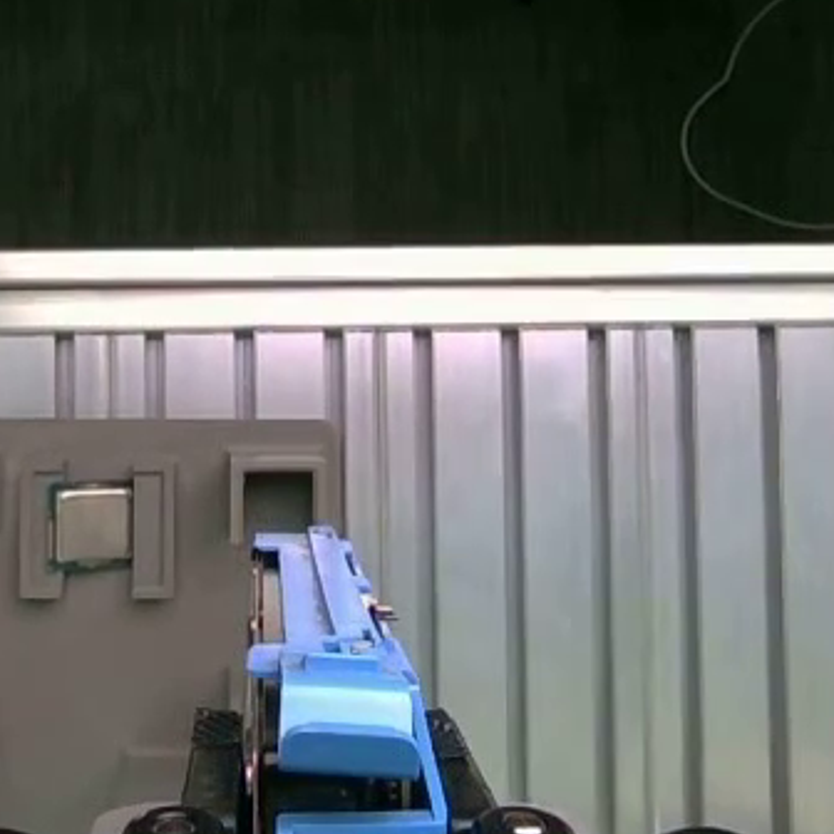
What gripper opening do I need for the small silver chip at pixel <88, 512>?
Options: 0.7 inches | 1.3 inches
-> 1.3 inches
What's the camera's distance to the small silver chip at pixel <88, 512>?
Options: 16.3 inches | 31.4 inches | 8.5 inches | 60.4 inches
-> 16.3 inches
